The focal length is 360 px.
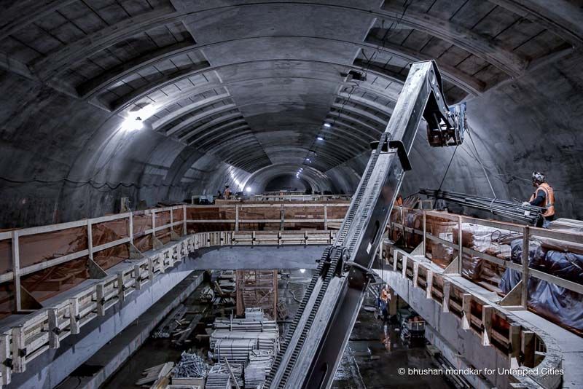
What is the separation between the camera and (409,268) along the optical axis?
8781 millimetres

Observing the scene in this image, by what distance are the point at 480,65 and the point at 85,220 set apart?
9593 mm

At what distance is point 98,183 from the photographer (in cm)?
1358

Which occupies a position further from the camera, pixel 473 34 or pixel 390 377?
pixel 390 377

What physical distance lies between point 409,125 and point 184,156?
16.0 metres

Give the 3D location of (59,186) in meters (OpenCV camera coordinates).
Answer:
(-7.23, -0.24, 11.32)

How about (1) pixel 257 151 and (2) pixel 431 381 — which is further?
(1) pixel 257 151

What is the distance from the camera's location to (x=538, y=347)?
165 inches

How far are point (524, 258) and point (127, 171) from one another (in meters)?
14.4

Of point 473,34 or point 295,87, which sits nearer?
point 473,34

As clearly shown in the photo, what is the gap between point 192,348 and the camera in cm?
1488

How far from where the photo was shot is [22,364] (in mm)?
4441

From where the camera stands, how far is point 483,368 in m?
5.75

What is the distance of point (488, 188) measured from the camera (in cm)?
1245

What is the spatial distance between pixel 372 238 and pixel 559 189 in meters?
7.80

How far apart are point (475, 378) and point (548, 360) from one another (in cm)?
987

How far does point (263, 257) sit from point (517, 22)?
31.8ft

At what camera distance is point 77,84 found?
9320mm

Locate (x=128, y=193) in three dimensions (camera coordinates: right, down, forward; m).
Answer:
(-7.22, -0.05, 16.11)

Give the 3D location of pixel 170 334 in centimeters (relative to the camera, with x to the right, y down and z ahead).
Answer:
(-546, 632, 1645)

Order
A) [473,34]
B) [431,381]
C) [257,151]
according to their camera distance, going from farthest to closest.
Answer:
1. [257,151]
2. [431,381]
3. [473,34]

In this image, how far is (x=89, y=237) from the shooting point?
7016 mm

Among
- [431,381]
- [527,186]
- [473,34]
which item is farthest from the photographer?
[431,381]
